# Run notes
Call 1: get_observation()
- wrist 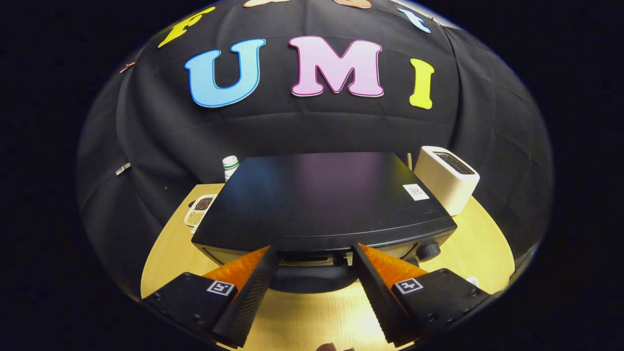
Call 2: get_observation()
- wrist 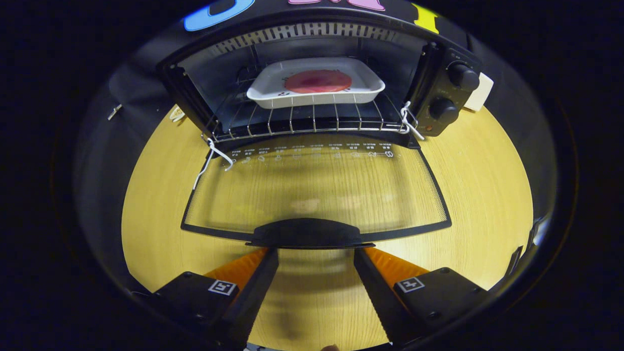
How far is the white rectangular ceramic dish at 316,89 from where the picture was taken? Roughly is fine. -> 6 inches
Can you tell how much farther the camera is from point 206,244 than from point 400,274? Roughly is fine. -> 3 inches
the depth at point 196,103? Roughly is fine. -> 5 inches
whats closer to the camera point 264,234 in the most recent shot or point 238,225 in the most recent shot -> point 264,234 in the most recent shot
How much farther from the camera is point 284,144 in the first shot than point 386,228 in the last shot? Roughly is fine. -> 19 inches
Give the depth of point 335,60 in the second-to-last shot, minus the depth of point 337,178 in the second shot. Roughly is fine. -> 11 inches
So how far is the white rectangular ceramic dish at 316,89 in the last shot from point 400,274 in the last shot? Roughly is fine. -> 8 inches
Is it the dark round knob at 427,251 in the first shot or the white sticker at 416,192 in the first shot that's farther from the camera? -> the white sticker
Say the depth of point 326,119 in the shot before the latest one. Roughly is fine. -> 24 inches
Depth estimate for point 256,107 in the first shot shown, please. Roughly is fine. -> 21 inches
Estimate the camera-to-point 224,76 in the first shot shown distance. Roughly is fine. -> 17 inches
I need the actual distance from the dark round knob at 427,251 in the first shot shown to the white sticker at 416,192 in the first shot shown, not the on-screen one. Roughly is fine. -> 4 inches
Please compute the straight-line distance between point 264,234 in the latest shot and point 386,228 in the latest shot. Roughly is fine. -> 5 inches
